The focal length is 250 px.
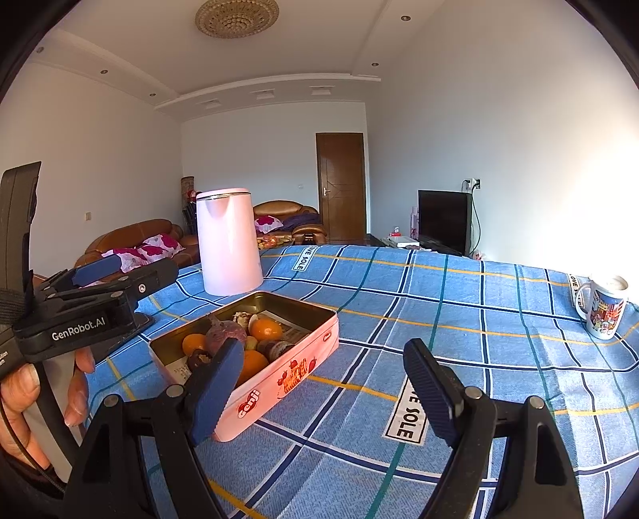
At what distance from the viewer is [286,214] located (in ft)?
12.743

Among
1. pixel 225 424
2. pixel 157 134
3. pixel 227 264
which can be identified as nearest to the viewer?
pixel 225 424

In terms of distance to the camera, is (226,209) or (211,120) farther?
(211,120)

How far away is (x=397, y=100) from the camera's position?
2472 mm

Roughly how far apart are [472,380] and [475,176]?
5.758 ft

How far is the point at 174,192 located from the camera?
3.650 metres

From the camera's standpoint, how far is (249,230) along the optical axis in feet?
1.610

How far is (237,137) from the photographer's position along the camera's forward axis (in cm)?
379.4

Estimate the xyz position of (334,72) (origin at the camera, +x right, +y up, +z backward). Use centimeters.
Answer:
(17.2, 303.7, -274.3)

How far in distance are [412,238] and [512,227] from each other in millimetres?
1322

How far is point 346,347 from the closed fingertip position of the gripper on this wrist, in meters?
0.187

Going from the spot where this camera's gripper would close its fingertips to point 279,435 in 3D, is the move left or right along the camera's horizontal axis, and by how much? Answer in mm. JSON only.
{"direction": "left", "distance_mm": 38}

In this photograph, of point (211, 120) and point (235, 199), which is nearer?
point (235, 199)

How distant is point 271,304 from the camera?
37.8cm

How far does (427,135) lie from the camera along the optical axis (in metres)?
2.003

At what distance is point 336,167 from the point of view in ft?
13.862

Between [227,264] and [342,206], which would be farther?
[342,206]

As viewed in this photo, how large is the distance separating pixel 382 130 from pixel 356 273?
3644 millimetres

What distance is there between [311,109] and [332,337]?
4.689 m

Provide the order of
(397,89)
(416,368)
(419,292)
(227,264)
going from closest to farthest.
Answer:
(416,368)
(419,292)
(227,264)
(397,89)

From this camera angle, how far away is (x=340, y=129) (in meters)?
3.978

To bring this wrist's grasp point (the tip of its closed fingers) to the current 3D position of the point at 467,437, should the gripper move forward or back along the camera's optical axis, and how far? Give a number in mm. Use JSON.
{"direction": "back", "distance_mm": 75}

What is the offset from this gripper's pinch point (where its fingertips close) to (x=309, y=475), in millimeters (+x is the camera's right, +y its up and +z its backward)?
(-11, -114, -10)

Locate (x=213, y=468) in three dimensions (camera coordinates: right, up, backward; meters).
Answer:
(-0.089, -0.157, -0.137)

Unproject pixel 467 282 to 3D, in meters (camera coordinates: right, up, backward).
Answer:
(0.272, -0.013, -0.404)

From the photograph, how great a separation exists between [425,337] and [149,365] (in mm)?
379

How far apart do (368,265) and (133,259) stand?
233.7cm
